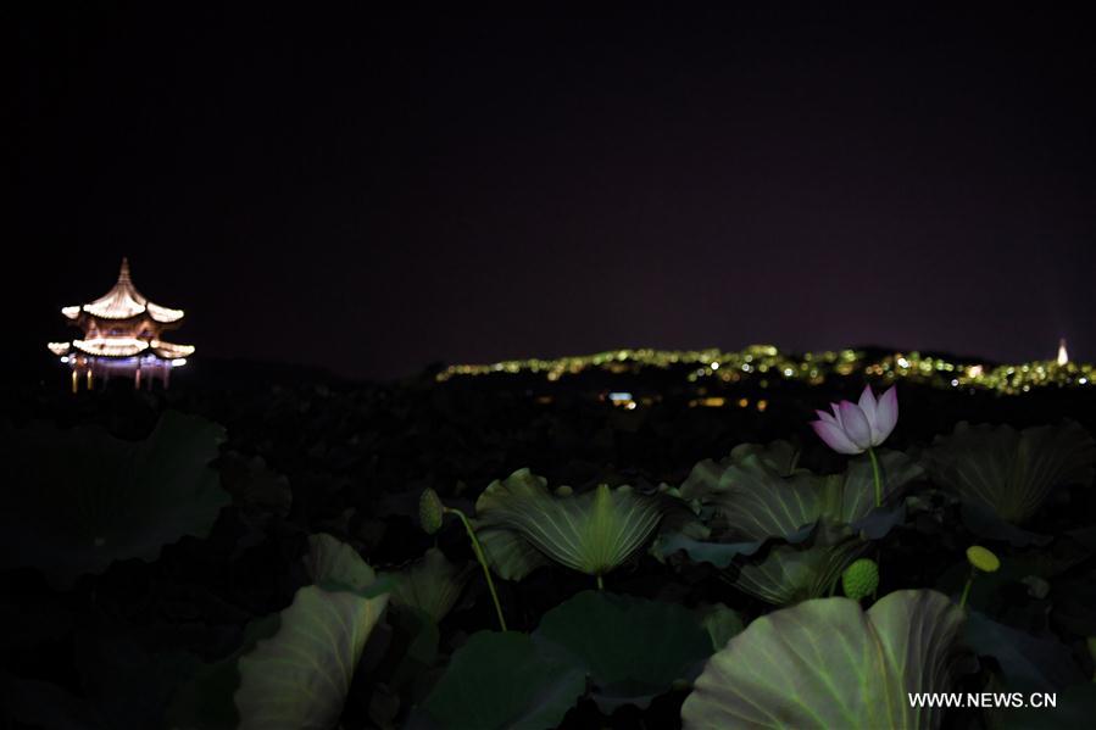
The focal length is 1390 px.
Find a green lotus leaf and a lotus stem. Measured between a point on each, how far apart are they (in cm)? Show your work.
Green lotus leaf: pixel (794, 495), depth ≈ 288.5 cm
Lotus stem: pixel (482, 562), depth ≈ 285.8 cm
Difference in the image plane ≈ 66.1 cm
Depth difference = 288.5 − 285.8 = 2.7 cm
Straight-line distance = √(difference in the image plane² + depth difference²) = √(66.1² + 2.7²) = 66.2 cm
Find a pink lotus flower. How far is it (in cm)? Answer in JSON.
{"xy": [858, 422], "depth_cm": 289.0}
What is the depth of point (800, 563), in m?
2.822
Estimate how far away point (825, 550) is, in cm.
281.4
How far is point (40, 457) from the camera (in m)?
2.849
